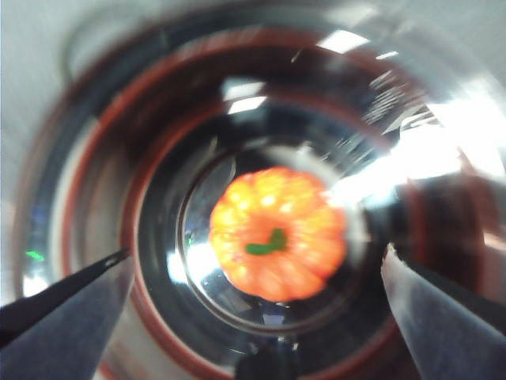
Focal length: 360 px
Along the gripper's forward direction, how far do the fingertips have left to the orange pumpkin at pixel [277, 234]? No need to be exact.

about 5 centimetres

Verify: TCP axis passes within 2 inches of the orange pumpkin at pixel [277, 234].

yep

